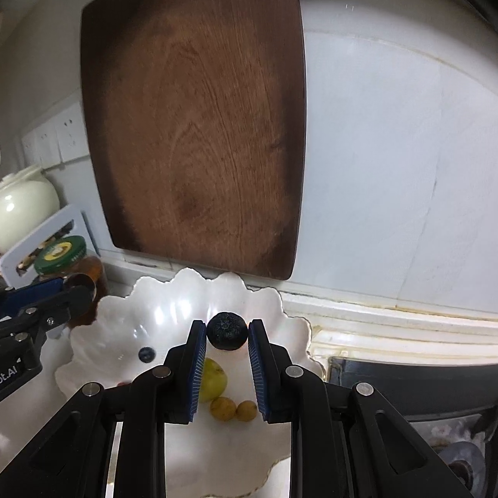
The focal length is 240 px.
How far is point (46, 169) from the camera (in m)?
0.336
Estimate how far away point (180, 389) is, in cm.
7.4
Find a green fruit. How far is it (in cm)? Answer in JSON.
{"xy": [214, 379], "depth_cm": 21.5}
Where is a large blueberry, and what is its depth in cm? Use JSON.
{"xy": [227, 330], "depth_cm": 12.0}
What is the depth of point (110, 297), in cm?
28.7
